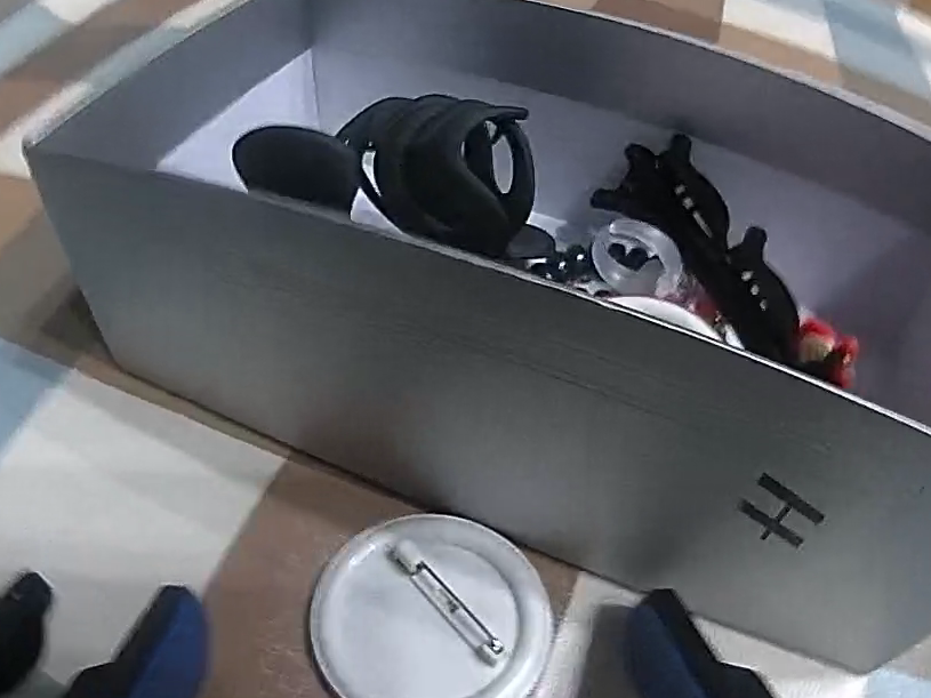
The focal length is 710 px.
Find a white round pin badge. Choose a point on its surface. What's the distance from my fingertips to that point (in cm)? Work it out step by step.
Where the fingertips would meet: at (428, 606), depth ≈ 12.9 cm
White round pin badge: at (433, 622), depth ≈ 12.2 cm
Ahead = object depth − fingertip depth = 12.2 − 12.9 = -0.7 cm
Right of the fingertips ≈ 0.1 cm
Down from the fingertips ≈ 0.1 cm
Distance = √(ahead² + right² + down²) = √((-0.7)² + 0.1² + 0.1²) = 0.7 cm
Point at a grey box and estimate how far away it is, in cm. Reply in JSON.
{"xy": [633, 456], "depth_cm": 9.8}
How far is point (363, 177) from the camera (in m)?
0.145
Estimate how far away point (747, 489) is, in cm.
9.1
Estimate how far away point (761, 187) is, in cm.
15.0
